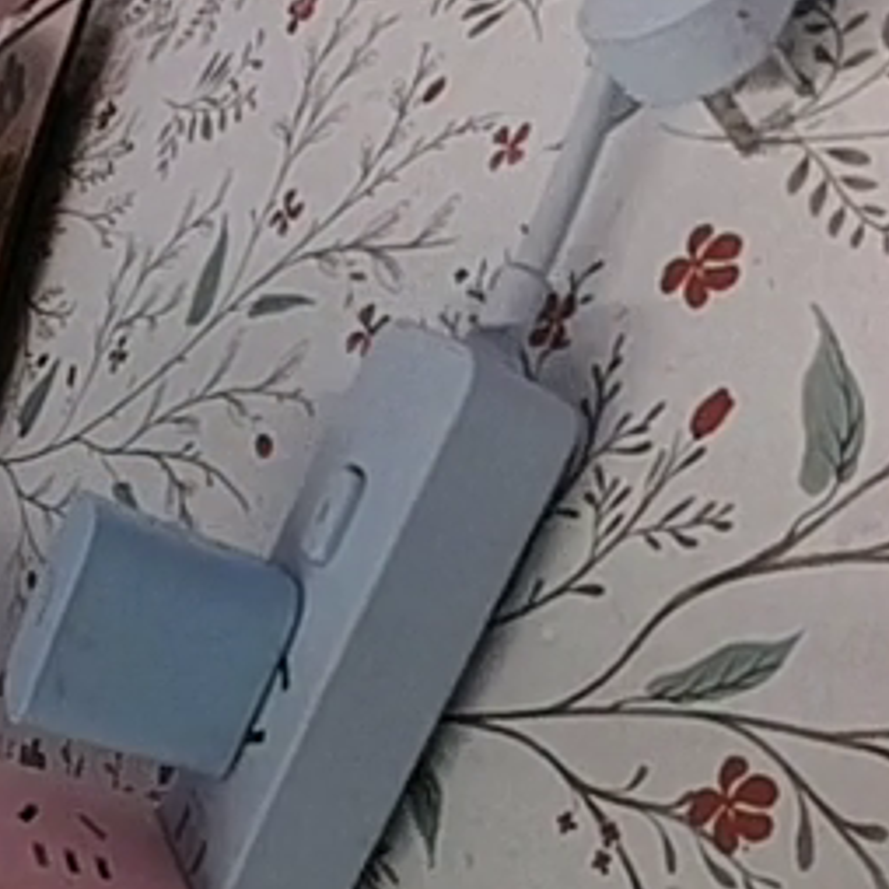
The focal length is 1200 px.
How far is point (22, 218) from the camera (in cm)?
46.6
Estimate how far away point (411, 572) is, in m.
0.21
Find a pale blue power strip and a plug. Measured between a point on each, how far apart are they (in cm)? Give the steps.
Pale blue power strip: pixel (442, 453), depth: about 20.1 cm
Plug: pixel (684, 19), depth: about 17.7 cm
Gap in the image plane: about 8.1 cm
Depth gap = 20.1 - 17.7 = 2.4 cm
Total distance = sqrt(gap in the image plane^2 + depth gap^2) = sqrt(8.1^2 + 2.4^2) = 8.4 cm
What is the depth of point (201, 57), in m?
0.38
